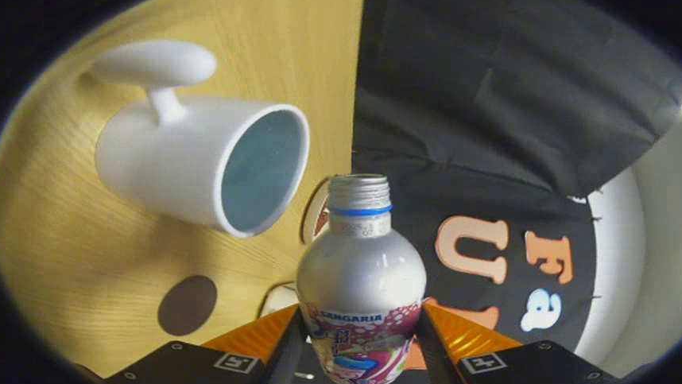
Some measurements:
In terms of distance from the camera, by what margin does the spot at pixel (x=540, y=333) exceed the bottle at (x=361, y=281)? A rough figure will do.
0.55 m
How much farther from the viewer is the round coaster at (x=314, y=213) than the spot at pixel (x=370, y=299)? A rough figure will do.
0.46 m
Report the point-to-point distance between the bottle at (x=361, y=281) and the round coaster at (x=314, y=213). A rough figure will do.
0.47 m
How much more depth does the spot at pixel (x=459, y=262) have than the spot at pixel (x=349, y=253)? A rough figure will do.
0.74 m
